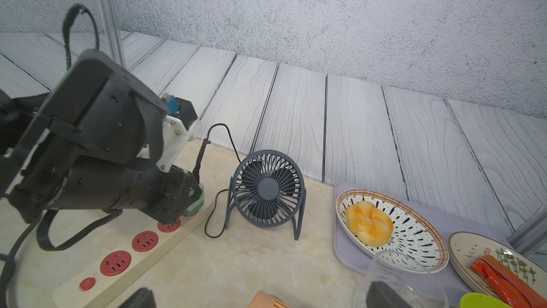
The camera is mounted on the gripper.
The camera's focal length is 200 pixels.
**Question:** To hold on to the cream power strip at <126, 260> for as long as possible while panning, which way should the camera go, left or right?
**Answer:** Left

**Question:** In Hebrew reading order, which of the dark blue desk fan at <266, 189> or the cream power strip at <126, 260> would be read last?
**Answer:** The cream power strip

